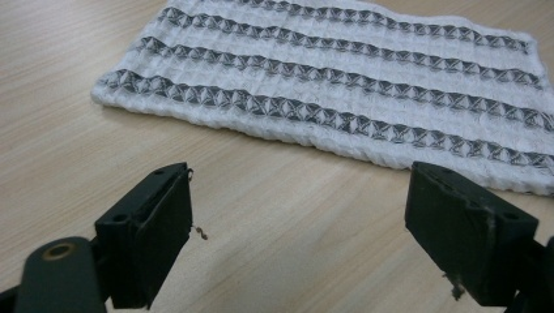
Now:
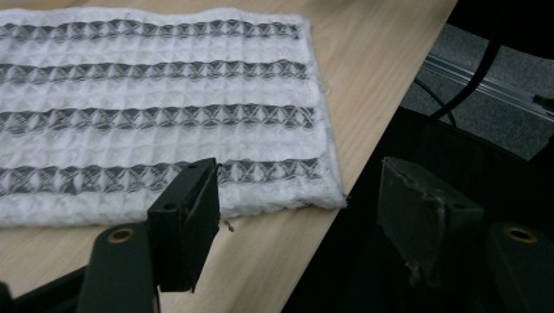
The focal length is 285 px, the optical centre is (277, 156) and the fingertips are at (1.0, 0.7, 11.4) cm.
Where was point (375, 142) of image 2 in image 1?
out of view
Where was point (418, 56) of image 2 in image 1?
out of view
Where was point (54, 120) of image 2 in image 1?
[330, 76]
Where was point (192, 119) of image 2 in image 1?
[437, 100]
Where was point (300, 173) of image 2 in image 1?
[552, 165]
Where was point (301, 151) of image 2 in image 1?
[545, 148]
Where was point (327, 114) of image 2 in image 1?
out of view
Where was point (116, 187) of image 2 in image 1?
[381, 136]
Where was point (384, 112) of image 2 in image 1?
out of view
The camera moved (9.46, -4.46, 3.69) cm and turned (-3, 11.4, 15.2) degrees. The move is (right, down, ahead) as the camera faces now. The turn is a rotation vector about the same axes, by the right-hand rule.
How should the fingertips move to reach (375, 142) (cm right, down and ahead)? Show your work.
Same point in image 1: out of view, so can't triangulate
Estimated depth ≈ 14.8 cm
Right of the camera = (x - centre x) × depth / focal length = (375 - 277) × 14.8 / 285 = 5.1 cm
Down from the camera = (y - centre y) × depth / focal length = (142 - 156) × 14.8 / 285 = -0.7 cm
From the fingertips = (right, down, depth) - fingertips = (5.1, -0.7, 14.8) - (1.0, 0.7, 11.4) = (4.1, -1.4, 3.4) cm
Between the fingers? no
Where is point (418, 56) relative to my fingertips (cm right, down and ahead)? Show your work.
Same point in image 1: out of view, so can't triangulate
Estimated depth ≈ 18.4 cm
Right of the camera = (x - centre x) × depth / focal length = (418 - 277) × 18.4 / 285 = 9.1 cm
Down from the camera = (y - centre y) × depth / focal length = (56 - 156) × 18.4 / 285 = -6.5 cm
From the fingertips = (right, down, depth) - fingertips = (9.1, -6.5, 18.4) - (1.0, 0.7, 11.4) = (8.1, -7.2, 7.0) cm
Between the fingers? no
